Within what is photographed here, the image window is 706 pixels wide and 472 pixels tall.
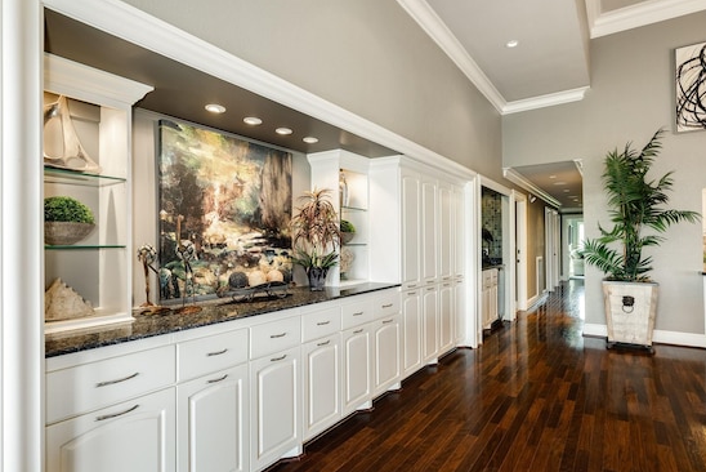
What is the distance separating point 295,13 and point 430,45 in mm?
2117

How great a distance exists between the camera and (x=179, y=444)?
1748 mm

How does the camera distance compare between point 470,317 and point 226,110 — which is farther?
point 470,317

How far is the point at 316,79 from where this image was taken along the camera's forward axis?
2.52m

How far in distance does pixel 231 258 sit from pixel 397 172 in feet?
5.55

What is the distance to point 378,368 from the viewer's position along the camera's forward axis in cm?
311

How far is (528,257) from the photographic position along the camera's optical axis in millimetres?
7672

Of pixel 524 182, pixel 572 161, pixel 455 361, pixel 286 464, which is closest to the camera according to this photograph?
pixel 286 464

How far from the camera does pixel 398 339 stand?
11.3 feet

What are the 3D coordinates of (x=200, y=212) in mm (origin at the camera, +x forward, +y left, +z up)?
(2541, 994, 154)

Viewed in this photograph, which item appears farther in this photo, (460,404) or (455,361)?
(455,361)

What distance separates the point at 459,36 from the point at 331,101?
2414 millimetres

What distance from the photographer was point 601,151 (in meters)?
5.35

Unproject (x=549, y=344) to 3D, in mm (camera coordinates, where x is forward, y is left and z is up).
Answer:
(4833, -2594, -1436)

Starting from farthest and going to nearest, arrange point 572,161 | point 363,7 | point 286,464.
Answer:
point 572,161 → point 363,7 → point 286,464

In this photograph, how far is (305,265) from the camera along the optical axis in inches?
122

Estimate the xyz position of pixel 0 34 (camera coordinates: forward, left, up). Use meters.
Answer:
(1.26, 1.10, 0.63)

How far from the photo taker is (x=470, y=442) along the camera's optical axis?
248cm

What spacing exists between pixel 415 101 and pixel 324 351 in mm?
2532

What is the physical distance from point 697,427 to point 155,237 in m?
3.91

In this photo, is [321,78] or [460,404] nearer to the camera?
[321,78]

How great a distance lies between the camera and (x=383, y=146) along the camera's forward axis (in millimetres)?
3196

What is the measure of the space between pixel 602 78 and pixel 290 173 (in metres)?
4.96
